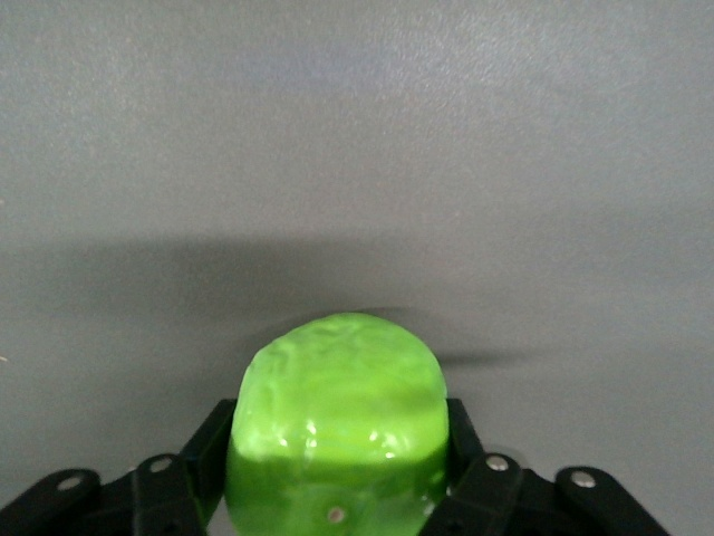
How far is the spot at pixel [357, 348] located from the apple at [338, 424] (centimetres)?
2.5
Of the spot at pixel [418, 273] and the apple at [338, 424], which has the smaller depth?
apple at [338, 424]
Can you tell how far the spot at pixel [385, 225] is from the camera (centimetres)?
15.7
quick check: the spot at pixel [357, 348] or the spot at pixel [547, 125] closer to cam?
spot at pixel [357, 348]
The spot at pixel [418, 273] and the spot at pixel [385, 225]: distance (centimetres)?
2.2
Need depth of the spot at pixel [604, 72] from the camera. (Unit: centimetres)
14.7
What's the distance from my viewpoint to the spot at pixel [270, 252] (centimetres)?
15.8
